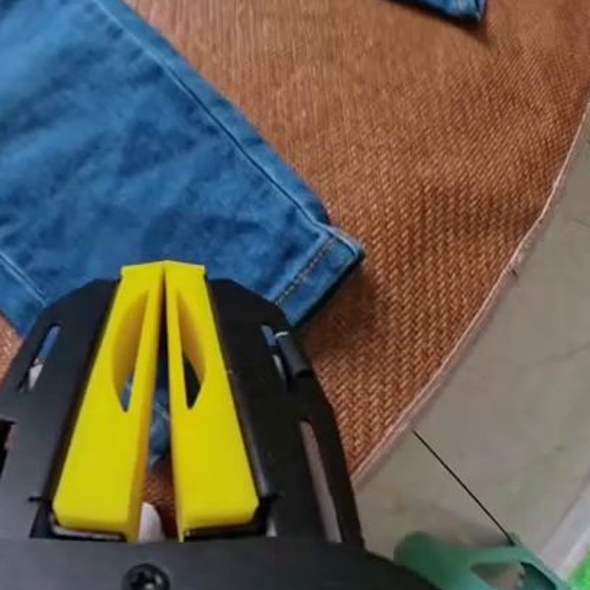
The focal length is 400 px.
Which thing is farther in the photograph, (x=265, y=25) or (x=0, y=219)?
(x=265, y=25)

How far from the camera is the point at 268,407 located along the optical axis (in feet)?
0.257

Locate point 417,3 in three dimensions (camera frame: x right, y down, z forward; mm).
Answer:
(110, -220, 268)

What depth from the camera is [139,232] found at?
0.189m

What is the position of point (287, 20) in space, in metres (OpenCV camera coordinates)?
(0.005, -0.183, 0.239)

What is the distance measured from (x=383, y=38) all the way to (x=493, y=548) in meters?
0.910

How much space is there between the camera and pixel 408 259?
0.745ft

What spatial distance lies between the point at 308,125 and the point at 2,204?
0.180 metres

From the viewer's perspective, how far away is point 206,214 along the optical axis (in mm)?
198

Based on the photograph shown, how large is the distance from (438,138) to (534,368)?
0.828 meters

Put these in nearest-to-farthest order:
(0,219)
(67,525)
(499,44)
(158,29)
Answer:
(67,525)
(0,219)
(158,29)
(499,44)

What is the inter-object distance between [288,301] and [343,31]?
0.192 meters

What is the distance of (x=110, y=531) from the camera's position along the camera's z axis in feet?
0.176

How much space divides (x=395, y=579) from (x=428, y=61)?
0.982ft

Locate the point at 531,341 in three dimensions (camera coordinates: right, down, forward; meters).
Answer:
(0.554, 0.110, 0.883)

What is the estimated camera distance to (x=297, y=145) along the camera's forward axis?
22.2 centimetres

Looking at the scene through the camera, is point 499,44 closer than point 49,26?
No

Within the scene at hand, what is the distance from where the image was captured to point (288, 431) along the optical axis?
0.247 feet

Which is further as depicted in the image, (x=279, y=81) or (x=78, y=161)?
(x=279, y=81)

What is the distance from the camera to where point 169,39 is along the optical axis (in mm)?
218

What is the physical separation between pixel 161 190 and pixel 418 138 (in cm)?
16.3

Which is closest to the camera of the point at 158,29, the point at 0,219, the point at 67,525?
the point at 67,525

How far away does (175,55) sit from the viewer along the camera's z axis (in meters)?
0.210
